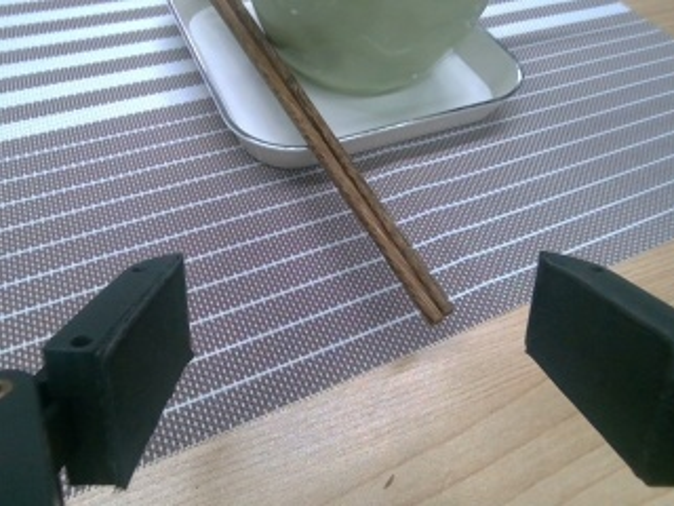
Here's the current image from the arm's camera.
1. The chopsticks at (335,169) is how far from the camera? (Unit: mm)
172
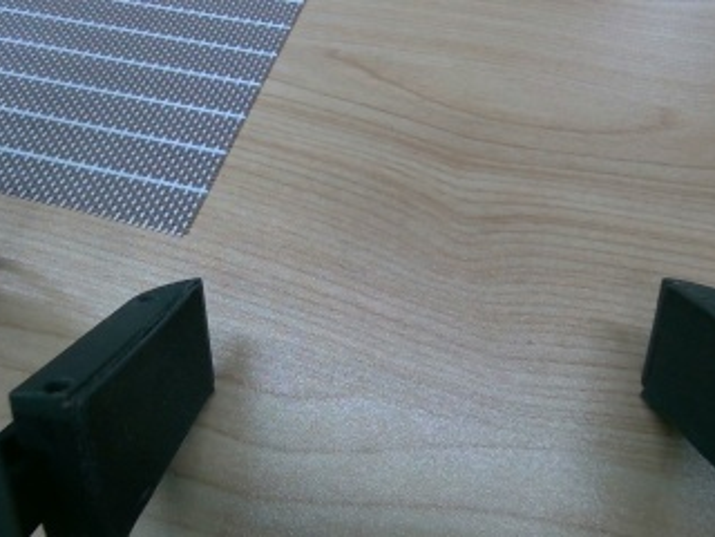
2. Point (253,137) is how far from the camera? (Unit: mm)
130
